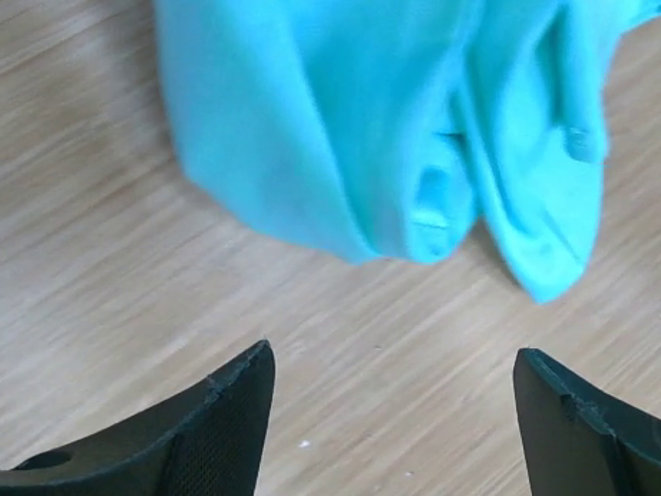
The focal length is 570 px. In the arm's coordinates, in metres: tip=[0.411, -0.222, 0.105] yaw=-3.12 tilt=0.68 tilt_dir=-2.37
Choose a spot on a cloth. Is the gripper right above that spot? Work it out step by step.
Cloth: pixel (372, 93)
Going straight down, the gripper lands at: (282, 246)
Error right in the image ≈ 0.018 m
Error up in the image ≈ 0.060 m
Image right, in the arm's axes = (cos(yaw), sin(yaw)) = (cos(-3.12), sin(-3.12)) = (-1.000, -0.022)
Image up, in the arm's axes = (-sin(yaw), cos(yaw)) = (0.022, -1.000)
Move = error right × image right + error up × image up = 0.018 × (-1.000, -0.022) + 0.060 × (0.022, -1.000) = (-0.017, -0.060) m
Target = tip + move = (0.411, -0.222) + (-0.017, -0.060) = (0.394, -0.282) m
Length of the move = √((-0.017)² + (-0.060)²) = 0.062 m
Lined up (within 0.02 m)? 0.062 ≥ 0.02, so no
